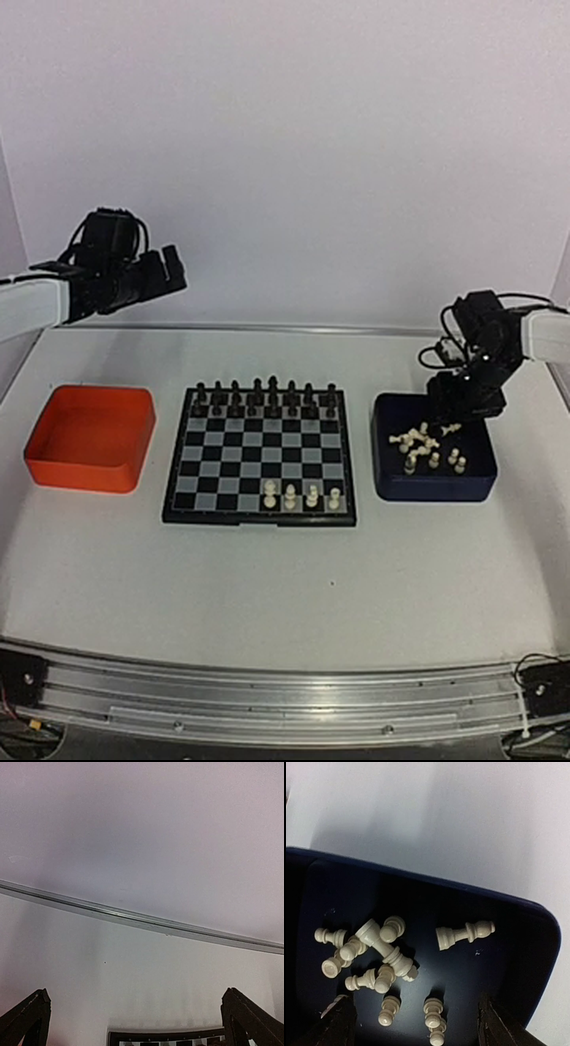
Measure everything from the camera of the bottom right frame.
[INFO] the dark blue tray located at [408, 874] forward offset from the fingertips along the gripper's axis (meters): 0.030
